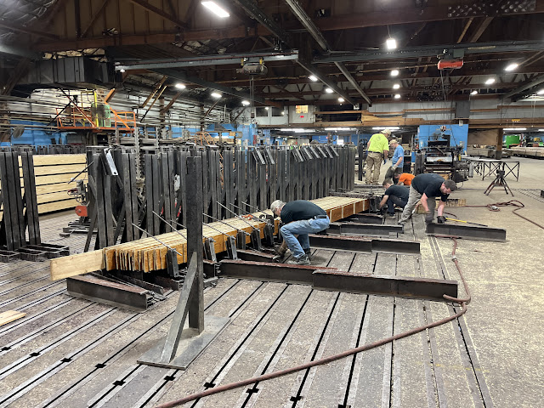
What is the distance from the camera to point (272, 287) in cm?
476

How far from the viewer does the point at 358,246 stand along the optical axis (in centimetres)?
627

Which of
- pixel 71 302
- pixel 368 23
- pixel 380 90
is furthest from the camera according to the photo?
pixel 380 90

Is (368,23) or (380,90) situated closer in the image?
(368,23)

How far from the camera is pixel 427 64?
13.6m

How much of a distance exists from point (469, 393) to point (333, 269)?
7.71 ft

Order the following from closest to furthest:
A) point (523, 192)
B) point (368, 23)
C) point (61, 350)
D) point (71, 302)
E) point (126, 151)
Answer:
point (61, 350) < point (71, 302) < point (126, 151) < point (368, 23) < point (523, 192)

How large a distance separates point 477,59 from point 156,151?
1276 cm

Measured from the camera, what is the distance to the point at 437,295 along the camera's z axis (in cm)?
433

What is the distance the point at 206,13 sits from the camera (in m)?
9.43

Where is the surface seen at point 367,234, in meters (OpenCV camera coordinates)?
(1.88, 0.59, 7.49)

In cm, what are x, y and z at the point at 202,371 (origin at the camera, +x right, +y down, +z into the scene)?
(-54, 131, 297)

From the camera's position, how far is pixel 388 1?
8.25 metres

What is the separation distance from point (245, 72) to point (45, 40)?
5504 millimetres

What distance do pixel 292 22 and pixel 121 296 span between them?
26.9ft

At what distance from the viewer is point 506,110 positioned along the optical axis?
900 inches

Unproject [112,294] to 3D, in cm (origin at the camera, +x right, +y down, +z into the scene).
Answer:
(-177, 100, 421)

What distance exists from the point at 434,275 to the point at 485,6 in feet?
19.7

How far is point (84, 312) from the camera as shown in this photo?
4043mm

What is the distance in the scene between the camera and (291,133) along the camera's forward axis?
30.1 m

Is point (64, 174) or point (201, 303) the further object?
point (64, 174)

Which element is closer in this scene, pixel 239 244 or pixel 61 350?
pixel 61 350

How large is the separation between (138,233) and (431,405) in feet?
13.4
